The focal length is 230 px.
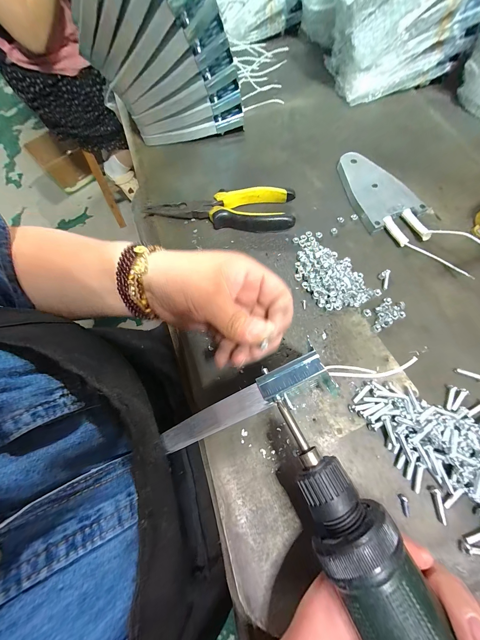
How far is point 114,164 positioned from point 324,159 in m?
1.06

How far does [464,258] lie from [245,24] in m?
0.59

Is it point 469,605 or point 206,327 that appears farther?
point 206,327

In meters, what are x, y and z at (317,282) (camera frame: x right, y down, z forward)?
(0.086, -0.042, 0.255)

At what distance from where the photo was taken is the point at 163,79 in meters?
0.30

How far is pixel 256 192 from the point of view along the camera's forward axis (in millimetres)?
293

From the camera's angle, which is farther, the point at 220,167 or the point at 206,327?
the point at 220,167

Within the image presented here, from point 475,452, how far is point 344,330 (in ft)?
0.45

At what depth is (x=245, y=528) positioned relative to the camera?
0.605 feet

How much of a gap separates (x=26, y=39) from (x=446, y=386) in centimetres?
112.0

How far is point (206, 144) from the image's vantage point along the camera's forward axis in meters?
0.36

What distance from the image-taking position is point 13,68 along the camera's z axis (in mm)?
689

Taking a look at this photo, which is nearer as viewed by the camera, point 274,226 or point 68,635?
point 68,635

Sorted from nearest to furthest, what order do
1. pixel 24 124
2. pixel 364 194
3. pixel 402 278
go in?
pixel 402 278, pixel 364 194, pixel 24 124

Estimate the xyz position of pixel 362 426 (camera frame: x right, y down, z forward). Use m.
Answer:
(0.110, 0.095, 0.207)

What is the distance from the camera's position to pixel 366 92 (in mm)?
378

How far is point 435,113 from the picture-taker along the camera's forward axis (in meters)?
0.38

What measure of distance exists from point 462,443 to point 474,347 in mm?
99

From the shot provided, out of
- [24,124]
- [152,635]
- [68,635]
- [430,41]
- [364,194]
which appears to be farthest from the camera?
[24,124]

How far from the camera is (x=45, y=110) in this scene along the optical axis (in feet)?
2.59

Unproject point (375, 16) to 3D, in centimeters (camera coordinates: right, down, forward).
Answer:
(18.3, -41.0, 31.2)

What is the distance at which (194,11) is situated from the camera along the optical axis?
26.1cm

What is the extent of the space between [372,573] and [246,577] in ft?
0.39
